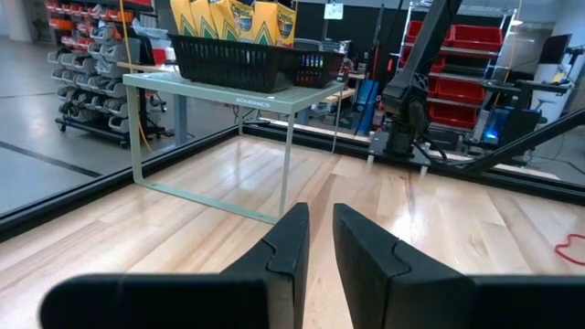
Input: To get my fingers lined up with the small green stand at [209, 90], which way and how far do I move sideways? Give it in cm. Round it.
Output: 11 cm left
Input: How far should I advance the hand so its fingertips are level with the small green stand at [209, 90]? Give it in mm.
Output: ~254 mm
